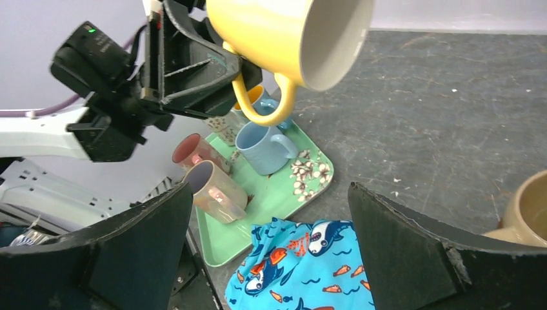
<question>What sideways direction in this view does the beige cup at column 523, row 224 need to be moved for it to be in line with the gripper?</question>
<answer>Left</answer>
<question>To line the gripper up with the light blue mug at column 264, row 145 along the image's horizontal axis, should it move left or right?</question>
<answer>Left</answer>
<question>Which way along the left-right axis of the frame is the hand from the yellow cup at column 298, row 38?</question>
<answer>Left</answer>
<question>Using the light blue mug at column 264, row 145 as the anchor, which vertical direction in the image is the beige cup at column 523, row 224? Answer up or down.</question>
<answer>Down</answer>
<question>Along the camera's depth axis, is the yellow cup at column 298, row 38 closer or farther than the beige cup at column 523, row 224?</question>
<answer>Closer</answer>
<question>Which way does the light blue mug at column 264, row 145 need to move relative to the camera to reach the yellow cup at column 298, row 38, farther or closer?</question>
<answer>Closer</answer>
